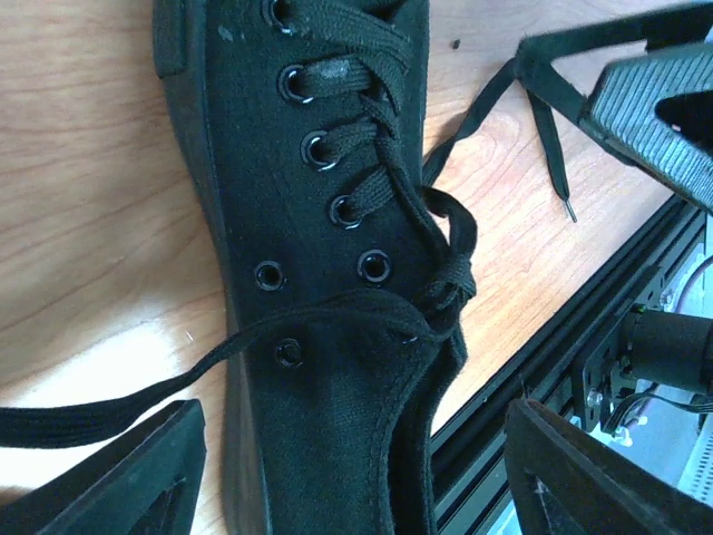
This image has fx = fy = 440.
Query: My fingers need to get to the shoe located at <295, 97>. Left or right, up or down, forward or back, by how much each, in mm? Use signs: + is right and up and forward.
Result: (-15, 65, 41)
